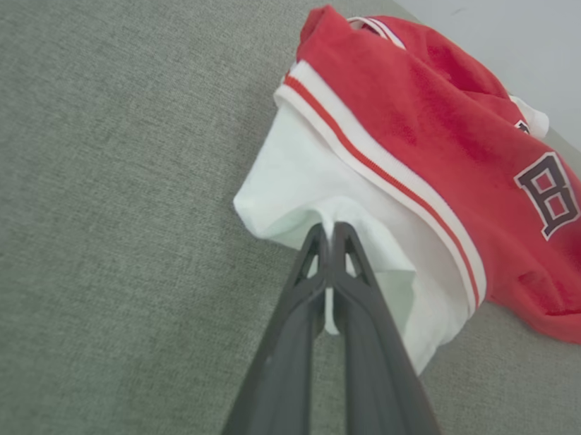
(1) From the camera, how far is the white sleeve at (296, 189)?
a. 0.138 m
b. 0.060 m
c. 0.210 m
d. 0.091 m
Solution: a. 0.138 m
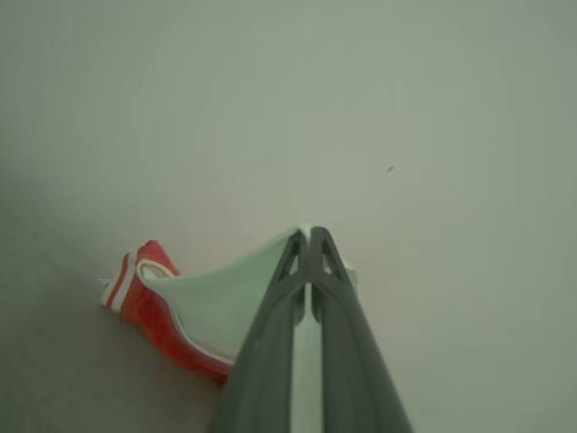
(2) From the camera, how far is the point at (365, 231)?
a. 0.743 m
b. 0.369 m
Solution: b. 0.369 m
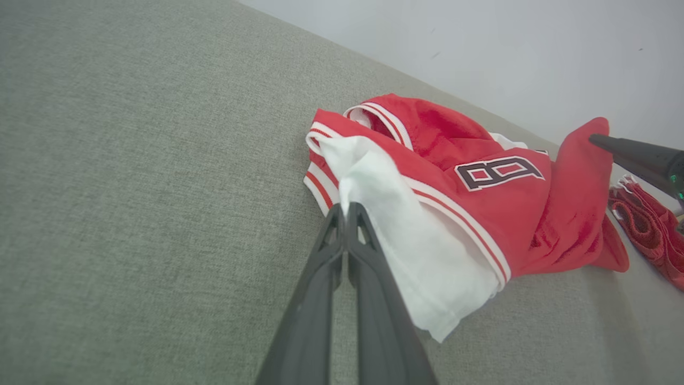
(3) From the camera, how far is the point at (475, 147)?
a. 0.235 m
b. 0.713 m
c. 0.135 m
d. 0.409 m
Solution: a. 0.235 m
